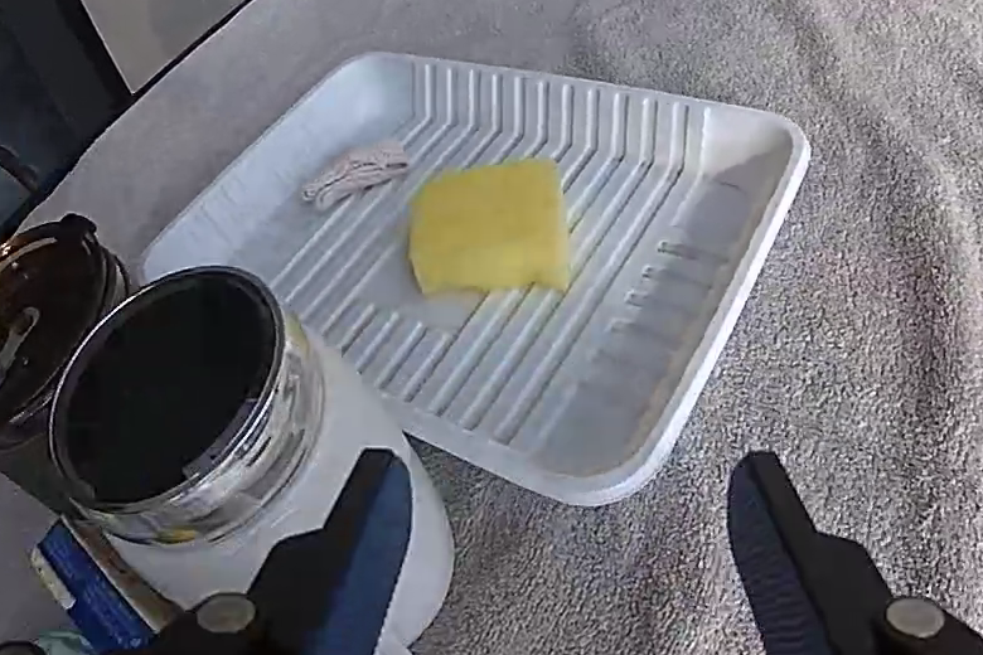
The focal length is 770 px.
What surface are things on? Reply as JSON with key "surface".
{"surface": "grey textured fabric"}

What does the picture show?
A gripper is open over a grey fabric surface, facing a white ribbed tray that holds a yellow sponge and a small pale rolled item, with jars at the left.

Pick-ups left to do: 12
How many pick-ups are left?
There are 12 pick-ups left to do.

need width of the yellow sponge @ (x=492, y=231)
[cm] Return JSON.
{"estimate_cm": 7.1}

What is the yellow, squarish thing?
A sponge

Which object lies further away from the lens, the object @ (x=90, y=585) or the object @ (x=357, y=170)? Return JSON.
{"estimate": "object @ (x=357, y=170)"}

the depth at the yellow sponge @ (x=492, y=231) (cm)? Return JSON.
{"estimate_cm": 31.7}

